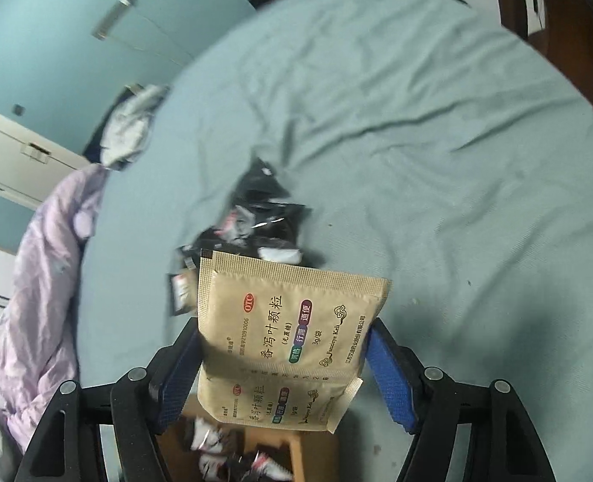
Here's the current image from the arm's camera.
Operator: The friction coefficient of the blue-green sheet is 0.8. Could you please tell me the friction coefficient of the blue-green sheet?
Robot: The friction coefficient of the blue-green sheet is 0.8.
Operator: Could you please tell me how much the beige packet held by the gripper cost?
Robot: I can't tell from the photo.
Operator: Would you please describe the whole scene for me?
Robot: A gripper with black fingers holds a beige packet printed with Chinese text above a blue-green sheet. A pile of dark, shiny packets lies behind it, and an open brown box with small items inside is at the bottom. Crumpled lilac fabric is on the left.
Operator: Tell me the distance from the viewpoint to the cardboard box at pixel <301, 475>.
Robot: Maybe 119 mm.
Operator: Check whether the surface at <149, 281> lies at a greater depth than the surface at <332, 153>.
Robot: Yes.
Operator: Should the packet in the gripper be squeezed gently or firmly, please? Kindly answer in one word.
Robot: Gently
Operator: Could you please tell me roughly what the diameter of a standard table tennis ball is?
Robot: About 40 millimetres
